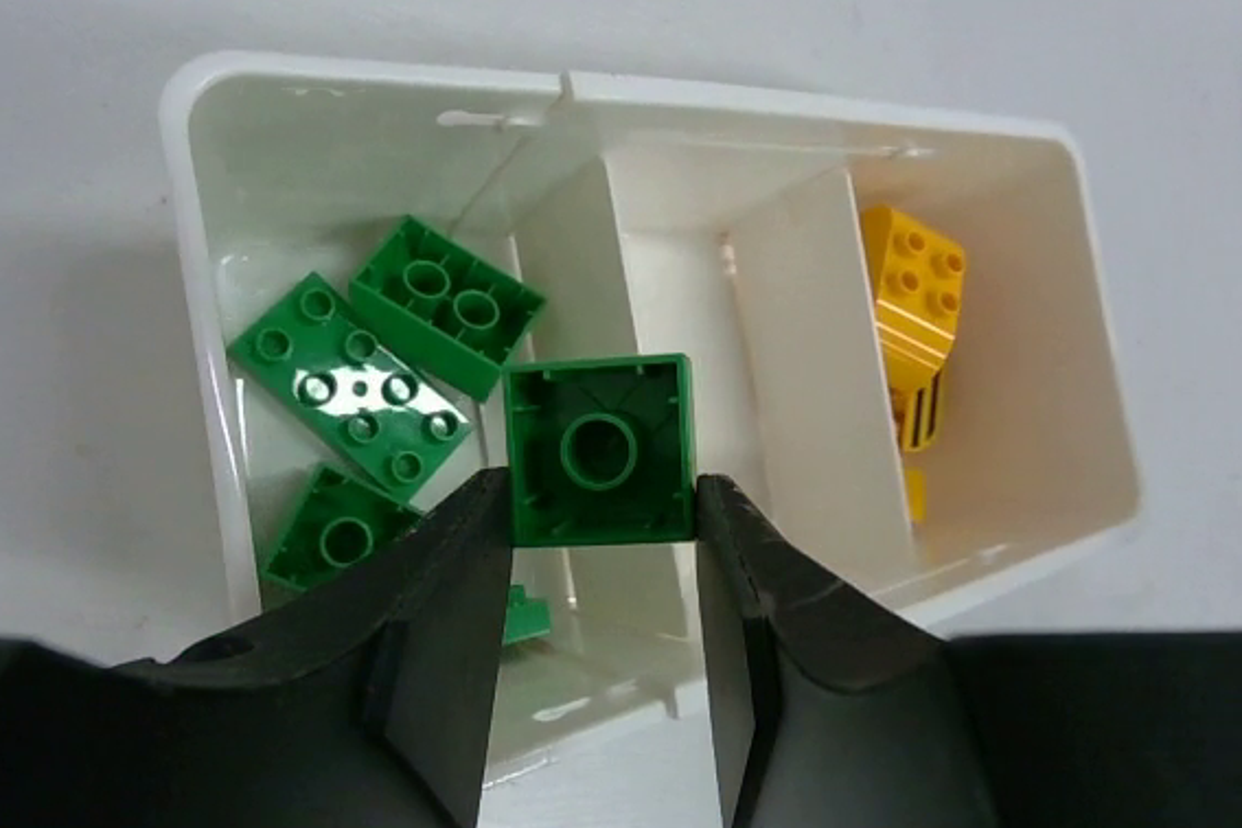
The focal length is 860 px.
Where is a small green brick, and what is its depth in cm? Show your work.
Pixel: (307, 349)
Edge pixels: (270, 311), (433, 470)
Size in pixels = sqrt((433 - 270)^2 + (470 - 311)^2) = 228 px
Real size ≈ 6.0 cm
Distance = focal length * real size / size in pixels = 860 * 6.0 / 228 = 22.6 cm
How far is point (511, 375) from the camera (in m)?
0.15
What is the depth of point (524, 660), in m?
0.23
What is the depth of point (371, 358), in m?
0.23
